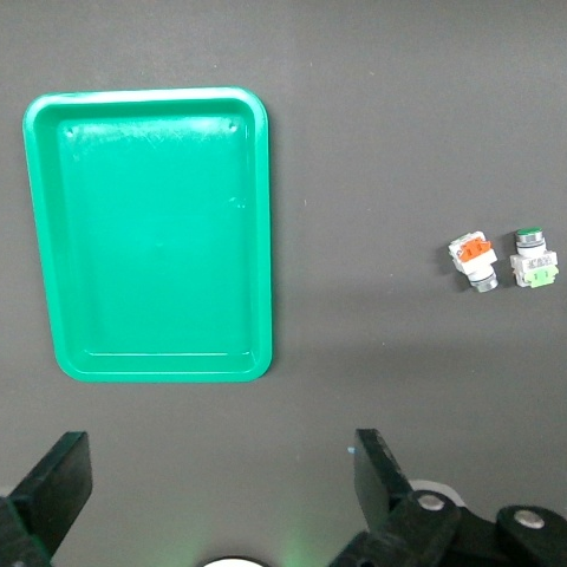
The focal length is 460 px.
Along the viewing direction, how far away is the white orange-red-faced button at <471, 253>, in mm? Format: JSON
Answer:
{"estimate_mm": 499}
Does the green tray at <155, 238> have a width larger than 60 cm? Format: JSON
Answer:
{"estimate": false}
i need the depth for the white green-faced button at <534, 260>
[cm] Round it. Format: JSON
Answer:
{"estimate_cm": 50}
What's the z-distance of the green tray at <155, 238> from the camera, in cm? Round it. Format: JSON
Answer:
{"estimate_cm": 54}
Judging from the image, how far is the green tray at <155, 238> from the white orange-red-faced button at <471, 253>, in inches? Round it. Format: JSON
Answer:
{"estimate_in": 14}
